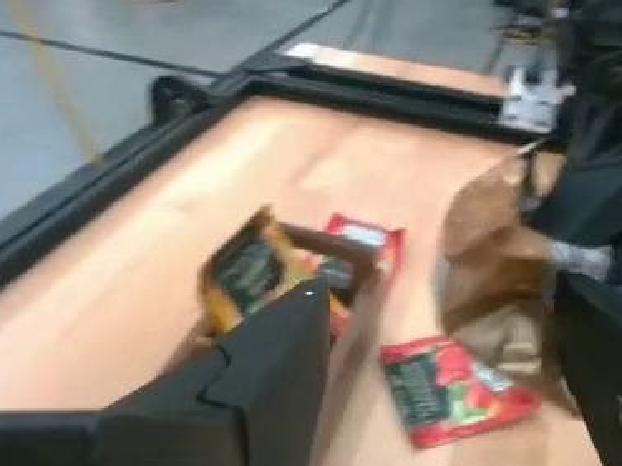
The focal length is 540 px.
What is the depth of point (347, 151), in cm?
51.7
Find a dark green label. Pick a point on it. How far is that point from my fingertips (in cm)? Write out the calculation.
Where the fingertips would meet: at (437, 288), depth: about 11.0 cm
Dark green label: at (422, 397), depth: about 29.7 cm
Ahead = object depth - fingertip depth = 29.7 - 11.0 = 18.7 cm
Right of the fingertips: about 0.9 cm
Down from the fingertips: about 9.3 cm
Straight-line distance = sqrt(ahead^2 + right^2 + down^2) = sqrt(18.7^2 + 0.9^2 + 9.3^2) = 20.9 cm
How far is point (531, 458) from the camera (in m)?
0.270
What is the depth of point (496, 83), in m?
0.661
